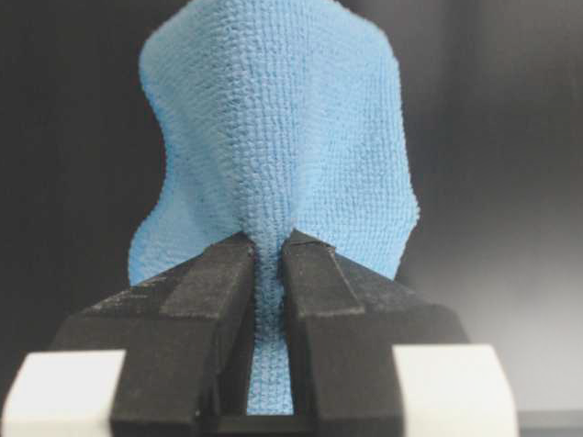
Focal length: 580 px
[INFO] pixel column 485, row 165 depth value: 0.306 m
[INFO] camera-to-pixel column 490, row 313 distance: 0.331 m
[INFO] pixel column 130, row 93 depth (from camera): 0.292 m
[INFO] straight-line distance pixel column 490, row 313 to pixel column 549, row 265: 0.041 m
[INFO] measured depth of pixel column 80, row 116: 0.295 m
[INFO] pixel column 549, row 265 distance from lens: 0.323 m
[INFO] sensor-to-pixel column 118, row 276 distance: 0.315 m
